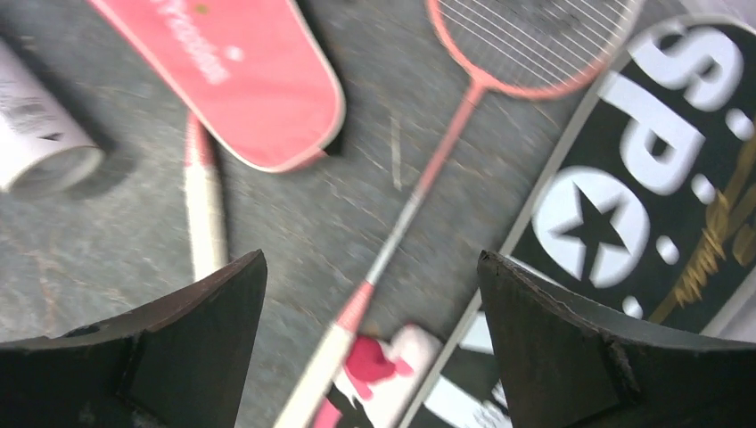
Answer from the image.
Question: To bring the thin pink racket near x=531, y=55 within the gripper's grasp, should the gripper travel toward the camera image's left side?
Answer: no

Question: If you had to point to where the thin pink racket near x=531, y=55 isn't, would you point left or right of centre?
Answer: left

